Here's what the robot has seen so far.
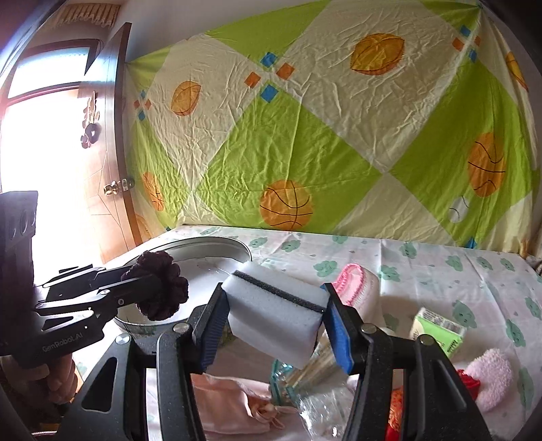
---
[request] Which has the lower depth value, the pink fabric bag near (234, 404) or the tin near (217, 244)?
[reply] the pink fabric bag
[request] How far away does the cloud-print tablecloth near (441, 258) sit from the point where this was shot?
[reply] 35.2 centimeters
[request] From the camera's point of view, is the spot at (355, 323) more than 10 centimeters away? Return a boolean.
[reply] false
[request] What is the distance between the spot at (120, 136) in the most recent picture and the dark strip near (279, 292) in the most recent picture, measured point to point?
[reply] 100.4 centimeters
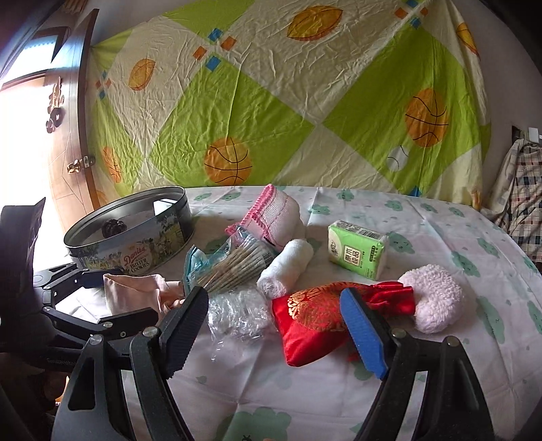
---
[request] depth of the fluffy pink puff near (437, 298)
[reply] 13.1 centimeters
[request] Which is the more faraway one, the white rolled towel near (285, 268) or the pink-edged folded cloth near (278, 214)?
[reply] the pink-edged folded cloth
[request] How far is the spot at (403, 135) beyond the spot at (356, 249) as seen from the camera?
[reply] 19.2 centimeters
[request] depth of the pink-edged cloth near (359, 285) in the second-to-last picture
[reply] 21.1 centimeters
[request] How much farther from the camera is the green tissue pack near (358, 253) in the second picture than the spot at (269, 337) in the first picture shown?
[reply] 10.3 centimeters
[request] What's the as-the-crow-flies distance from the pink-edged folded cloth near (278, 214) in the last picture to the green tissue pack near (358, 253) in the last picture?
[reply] 11.0 centimeters
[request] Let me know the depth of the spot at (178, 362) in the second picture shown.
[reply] 6.7 centimeters
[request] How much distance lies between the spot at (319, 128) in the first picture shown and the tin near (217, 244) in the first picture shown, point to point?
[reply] 34.1 centimeters
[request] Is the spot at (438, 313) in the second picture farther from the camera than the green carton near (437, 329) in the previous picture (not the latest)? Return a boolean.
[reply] false
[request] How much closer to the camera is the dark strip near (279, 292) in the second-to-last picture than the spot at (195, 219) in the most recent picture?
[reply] 30.7 centimeters
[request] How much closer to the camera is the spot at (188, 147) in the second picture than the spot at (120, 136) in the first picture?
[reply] 12.6 centimeters
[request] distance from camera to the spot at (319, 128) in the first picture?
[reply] 42.0 centimeters
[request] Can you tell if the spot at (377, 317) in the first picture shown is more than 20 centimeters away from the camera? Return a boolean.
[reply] true
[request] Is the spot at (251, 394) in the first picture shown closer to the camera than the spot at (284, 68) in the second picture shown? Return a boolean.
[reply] true
